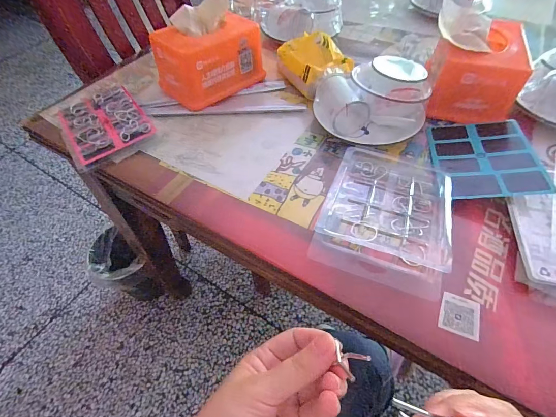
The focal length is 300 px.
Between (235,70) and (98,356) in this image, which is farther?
(98,356)

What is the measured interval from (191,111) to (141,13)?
37.2 cm

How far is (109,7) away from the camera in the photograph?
0.630 meters

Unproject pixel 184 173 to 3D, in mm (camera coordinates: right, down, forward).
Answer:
(-127, -47, 412)

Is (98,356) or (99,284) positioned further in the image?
(99,284)

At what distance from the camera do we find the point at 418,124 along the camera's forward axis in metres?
0.428

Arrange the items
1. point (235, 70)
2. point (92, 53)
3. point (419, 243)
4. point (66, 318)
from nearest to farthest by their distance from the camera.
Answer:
point (419, 243)
point (235, 70)
point (92, 53)
point (66, 318)

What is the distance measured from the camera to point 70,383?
88.4 cm

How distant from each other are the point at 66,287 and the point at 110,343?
291 mm

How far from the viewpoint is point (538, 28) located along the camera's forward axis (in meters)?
0.633

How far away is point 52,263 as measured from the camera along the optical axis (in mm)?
1124

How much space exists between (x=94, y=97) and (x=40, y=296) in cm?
91.8

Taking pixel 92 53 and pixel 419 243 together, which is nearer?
pixel 419 243

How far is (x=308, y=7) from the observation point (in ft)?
1.987

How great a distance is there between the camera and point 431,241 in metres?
0.339

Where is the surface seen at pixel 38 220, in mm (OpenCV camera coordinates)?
(-1019, 51, 1256)

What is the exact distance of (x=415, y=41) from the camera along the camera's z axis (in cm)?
61.8

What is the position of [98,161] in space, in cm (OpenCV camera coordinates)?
(-25.2, -6.5, 42.2)

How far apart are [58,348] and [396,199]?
1126mm

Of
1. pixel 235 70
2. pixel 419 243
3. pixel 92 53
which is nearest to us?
pixel 419 243

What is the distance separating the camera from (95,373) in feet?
2.968

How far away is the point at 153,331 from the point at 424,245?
0.949 m

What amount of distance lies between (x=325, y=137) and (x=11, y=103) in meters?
2.266
